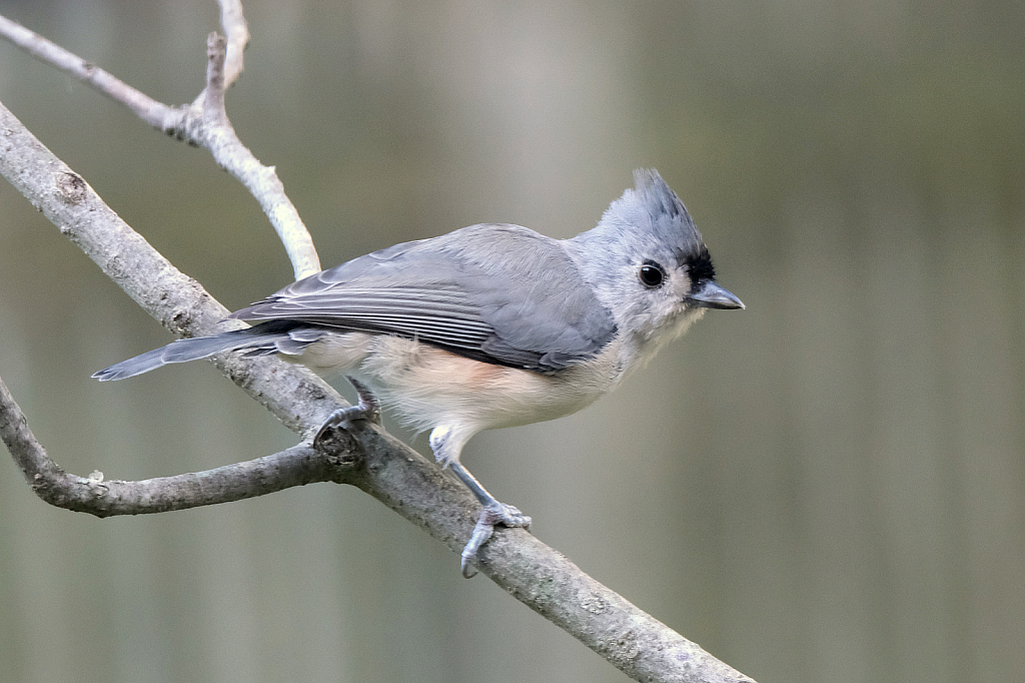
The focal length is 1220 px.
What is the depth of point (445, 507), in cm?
23.9
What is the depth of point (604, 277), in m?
0.271
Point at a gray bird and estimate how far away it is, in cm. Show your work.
Location: (486, 324)
Edges: (92, 376), (738, 298)
Apparent size = √((738 - 92)² + (376 - 298)²) = 651 px
True size ≈ 13.8 cm
Depth = focal length × true size / apparent size = 1220 × 13.8 / 651 = 25.9 cm
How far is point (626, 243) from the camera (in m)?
0.272
